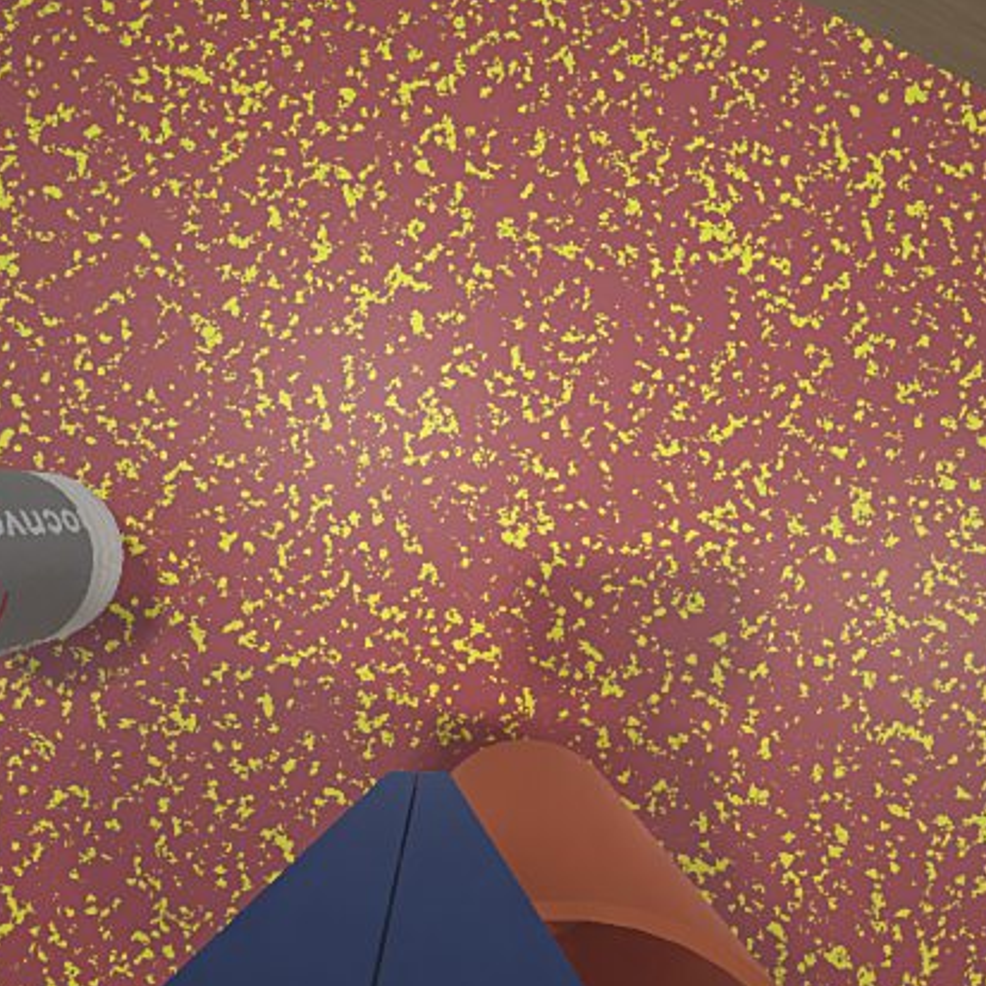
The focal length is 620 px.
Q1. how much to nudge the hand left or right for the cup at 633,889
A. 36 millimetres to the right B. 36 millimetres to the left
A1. A

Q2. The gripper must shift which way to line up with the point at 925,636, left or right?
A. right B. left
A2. A

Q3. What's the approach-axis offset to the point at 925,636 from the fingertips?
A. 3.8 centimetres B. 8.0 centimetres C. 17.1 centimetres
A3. B

